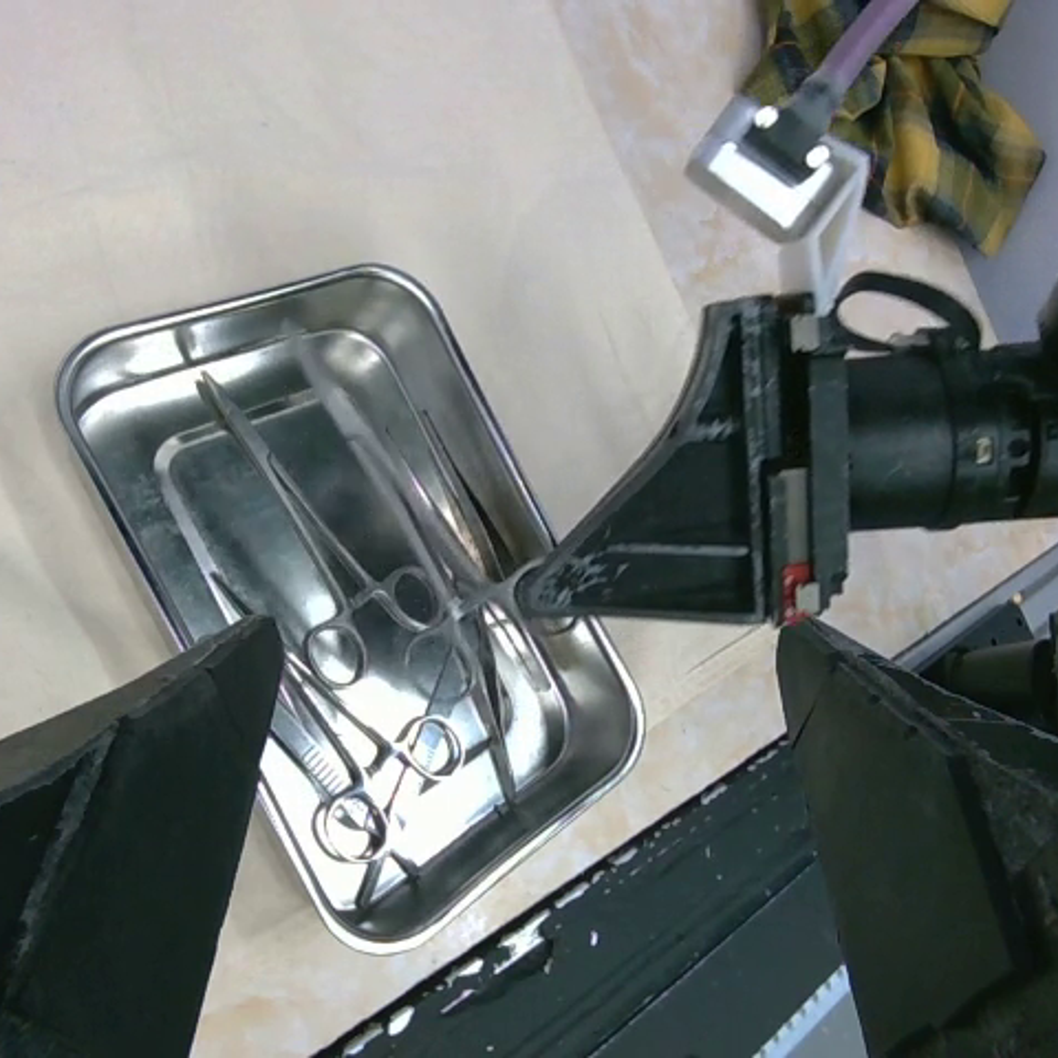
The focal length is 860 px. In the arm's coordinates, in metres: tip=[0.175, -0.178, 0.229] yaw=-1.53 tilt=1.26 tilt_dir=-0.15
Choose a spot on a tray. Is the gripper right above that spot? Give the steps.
Tray: pixel (120, 406)
Where the gripper would land: (251, 746)
Error right in the picture: about -0.065 m
Error up in the picture: about 0.125 m
Picture right, in the arm's axes = (cos(yaw), sin(yaw)) = (cos(-1.53), sin(-1.53)) = (0.041, -0.999)
Picture up, in the arm's axes = (-sin(yaw), cos(yaw)) = (0.999, 0.041)
Move = error right * picture right + error up * picture up = -0.065 * (0.041, -0.999) + 0.125 * (0.999, 0.041) = (0.122, 0.070) m
Target = tip + move = (0.175, -0.178) + (0.122, 0.070) = (0.297, -0.108) m
Length of the move = sqrt(0.122^2 + 0.070^2) = 0.141 m
Lined up (within 0.02 m)? 0.141 >= 0.02, so no
